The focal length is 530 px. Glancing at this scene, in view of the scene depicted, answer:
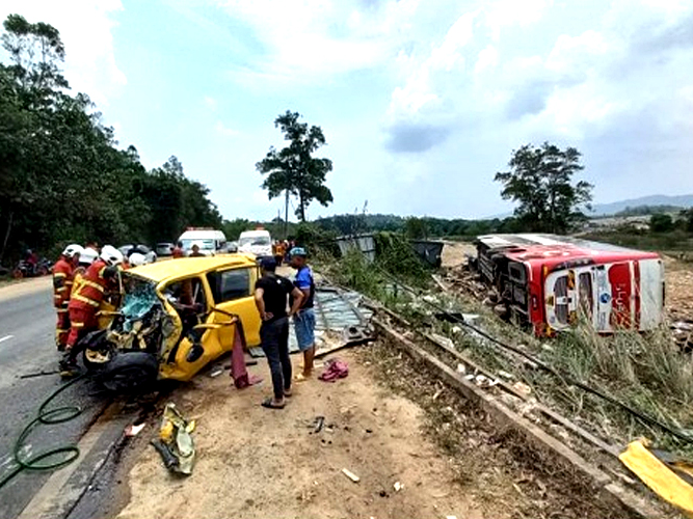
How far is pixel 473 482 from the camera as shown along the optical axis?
4329mm

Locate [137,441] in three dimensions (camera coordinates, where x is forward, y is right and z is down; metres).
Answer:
(5.33, -2.10, 1.83)

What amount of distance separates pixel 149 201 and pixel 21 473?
178 ft

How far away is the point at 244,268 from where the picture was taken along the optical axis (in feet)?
25.5

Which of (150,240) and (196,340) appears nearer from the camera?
(196,340)

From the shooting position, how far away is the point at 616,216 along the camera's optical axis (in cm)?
5777

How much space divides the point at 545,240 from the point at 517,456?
32.0 ft

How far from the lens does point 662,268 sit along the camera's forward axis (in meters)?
9.36

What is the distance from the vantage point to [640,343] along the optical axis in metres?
6.75

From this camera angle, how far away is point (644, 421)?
4.95 metres

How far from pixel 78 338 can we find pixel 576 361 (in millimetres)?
6521

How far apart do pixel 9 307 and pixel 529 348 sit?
12874 millimetres

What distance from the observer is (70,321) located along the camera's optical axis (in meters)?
7.39

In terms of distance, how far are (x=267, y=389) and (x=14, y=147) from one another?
24.8 metres

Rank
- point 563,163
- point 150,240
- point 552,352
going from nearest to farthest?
point 552,352
point 563,163
point 150,240

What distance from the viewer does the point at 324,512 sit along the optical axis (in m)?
3.97

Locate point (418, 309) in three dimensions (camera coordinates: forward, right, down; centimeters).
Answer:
(1012, 136, 96)

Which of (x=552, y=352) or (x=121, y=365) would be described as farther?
(x=552, y=352)

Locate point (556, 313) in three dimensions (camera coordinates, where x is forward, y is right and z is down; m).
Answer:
(9.15, 3.60, 0.94)

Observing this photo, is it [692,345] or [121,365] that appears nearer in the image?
[121,365]

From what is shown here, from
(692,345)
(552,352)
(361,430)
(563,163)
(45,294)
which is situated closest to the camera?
(361,430)

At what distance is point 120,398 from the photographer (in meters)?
6.52

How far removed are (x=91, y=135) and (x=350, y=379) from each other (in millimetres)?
38613
